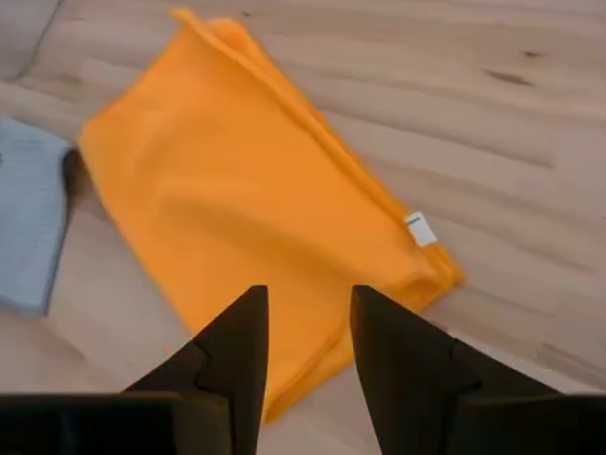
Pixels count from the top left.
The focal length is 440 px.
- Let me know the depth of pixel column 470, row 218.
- 282mm
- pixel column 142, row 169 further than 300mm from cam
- yes
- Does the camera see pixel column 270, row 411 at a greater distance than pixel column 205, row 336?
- yes
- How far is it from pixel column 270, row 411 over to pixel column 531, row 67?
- 286mm
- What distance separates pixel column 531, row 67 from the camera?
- 288mm
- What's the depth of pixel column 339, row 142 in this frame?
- 310mm
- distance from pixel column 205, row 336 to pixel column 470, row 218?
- 242mm
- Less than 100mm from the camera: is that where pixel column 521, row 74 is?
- no
